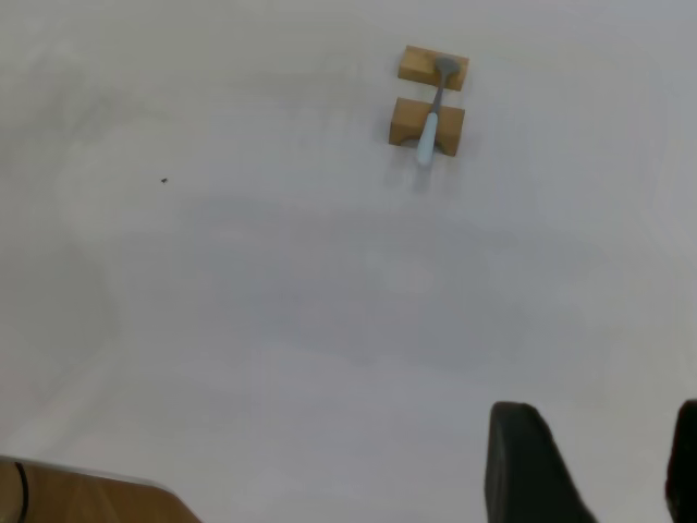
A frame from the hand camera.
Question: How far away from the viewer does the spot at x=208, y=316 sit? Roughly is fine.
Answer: 50 cm.

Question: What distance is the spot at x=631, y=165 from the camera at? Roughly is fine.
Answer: 59 cm.

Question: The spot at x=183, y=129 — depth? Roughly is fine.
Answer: 59 cm.

